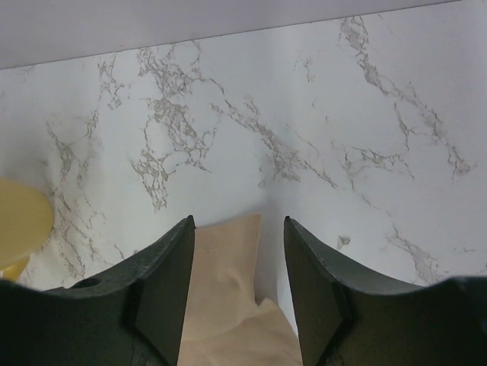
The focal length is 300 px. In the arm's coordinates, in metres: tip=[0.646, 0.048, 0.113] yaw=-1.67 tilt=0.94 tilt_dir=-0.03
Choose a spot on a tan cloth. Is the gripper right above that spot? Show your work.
Tan cloth: at (229, 331)
Going straight down, the gripper lands at: (249, 218)
Error right in the picture ~ -0.018 m
Error up in the picture ~ -0.091 m
Picture right, in the arm's axes = (cos(yaw), sin(yaw)) = (cos(-1.67), sin(-1.67)) = (-0.099, -0.995)
Picture up, in the arm's axes = (-sin(yaw), cos(yaw)) = (0.995, -0.099)
Move = error right * picture right + error up * picture up = -0.018 * (-0.099, -0.995) + (-0.091) * (0.995, -0.099) = (-0.089, 0.027) m
Goal = tip + move = (0.646, 0.048) + (-0.089, 0.027) = (0.557, 0.075) m
Length of the move = sqrt((-0.089)**2 + 0.027**2) = 0.093 m
Lined up (within 0.02 m)? 0.093 >= 0.02, so no
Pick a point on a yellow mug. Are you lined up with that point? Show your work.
Yellow mug: at (26, 210)
Going straight down, the gripper lands at: (249, 218)
Error right in the picture ~ -0.164 m
Error up in the picture ~ 0.007 m
Picture right, in the arm's axes = (cos(yaw), sin(yaw)) = (cos(-1.67), sin(-1.67)) = (-0.099, -0.995)
Picture up, in the arm's axes = (-sin(yaw), cos(yaw)) = (0.995, -0.099)
Move = error right * picture right + error up * picture up = -0.164 * (-0.099, -0.995) + 0.007 * (0.995, -0.099) = (0.023, 0.162) m
Goal = tip + move = (0.646, 0.048) + (0.023, 0.162) = (0.669, 0.210) m
Length of the move = sqrt(0.023**2 + 0.162**2) = 0.164 m
Lined up (within 0.02 m)? 0.164 >= 0.02, so no
